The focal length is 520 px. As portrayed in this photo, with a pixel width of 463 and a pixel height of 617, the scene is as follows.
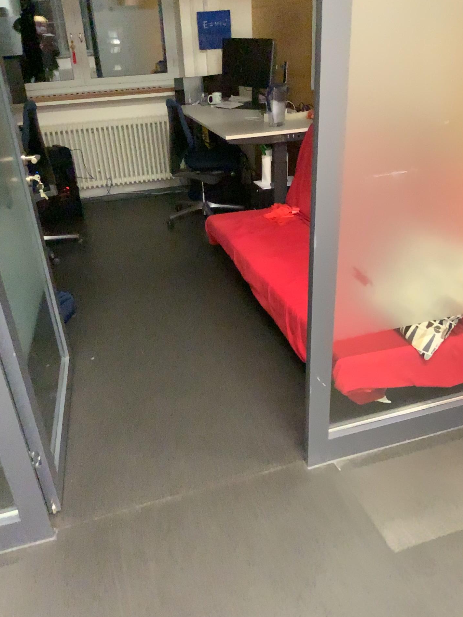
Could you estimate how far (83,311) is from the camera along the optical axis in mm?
3073

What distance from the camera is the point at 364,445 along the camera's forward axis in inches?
75.9

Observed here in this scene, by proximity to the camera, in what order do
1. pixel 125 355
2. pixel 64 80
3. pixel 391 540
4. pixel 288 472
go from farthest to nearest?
pixel 64 80 → pixel 125 355 → pixel 288 472 → pixel 391 540

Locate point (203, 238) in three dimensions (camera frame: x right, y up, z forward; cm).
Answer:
(-21, 52, 388)

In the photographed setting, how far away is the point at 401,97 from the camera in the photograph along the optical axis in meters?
1.38

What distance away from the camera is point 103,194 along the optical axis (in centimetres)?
493

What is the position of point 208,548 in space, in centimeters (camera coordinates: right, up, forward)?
(-7, -75, 163)

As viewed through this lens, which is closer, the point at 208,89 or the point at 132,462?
the point at 132,462

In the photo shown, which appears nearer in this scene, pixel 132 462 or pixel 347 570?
pixel 347 570

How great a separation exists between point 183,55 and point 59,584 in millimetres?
4586

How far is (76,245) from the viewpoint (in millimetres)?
4018

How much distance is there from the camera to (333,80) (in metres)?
1.27

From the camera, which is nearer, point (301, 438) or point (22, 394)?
point (22, 394)

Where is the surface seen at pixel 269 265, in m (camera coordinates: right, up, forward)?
(0.19, 0.22, 2.59)

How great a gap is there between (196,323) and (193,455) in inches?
39.4

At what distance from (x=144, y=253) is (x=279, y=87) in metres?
1.49

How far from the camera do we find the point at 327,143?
4.39ft

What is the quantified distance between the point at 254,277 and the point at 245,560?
1.34 metres

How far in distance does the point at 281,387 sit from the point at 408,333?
0.67 meters

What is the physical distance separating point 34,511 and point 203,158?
331 cm

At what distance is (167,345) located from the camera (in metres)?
2.68

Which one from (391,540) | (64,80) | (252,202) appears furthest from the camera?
(64,80)

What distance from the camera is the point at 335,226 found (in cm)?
145
